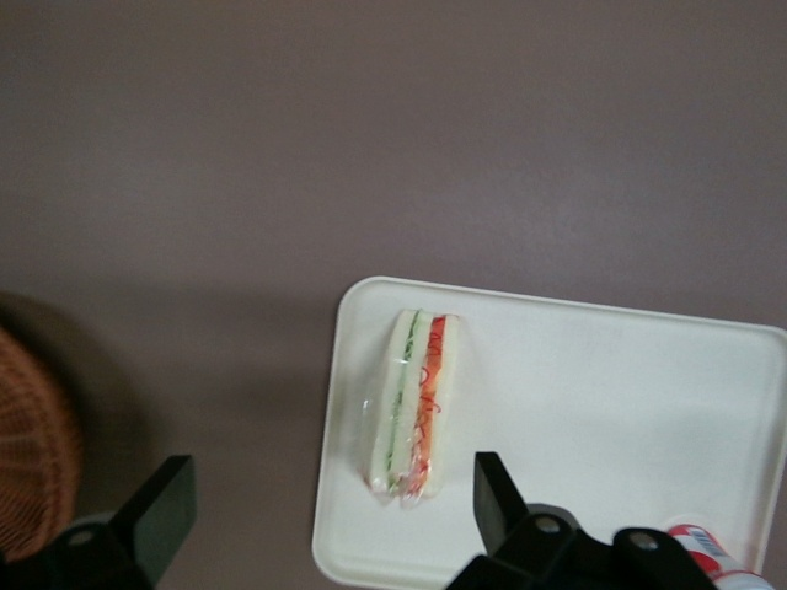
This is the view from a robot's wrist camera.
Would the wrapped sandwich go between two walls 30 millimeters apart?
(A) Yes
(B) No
(B) No
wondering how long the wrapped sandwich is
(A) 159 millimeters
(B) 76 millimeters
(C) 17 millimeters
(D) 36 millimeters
(A) 159 millimeters
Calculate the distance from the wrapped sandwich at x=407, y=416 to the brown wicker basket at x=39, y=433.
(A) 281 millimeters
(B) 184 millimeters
(A) 281 millimeters
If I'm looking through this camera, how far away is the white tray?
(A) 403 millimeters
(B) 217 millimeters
(A) 403 millimeters
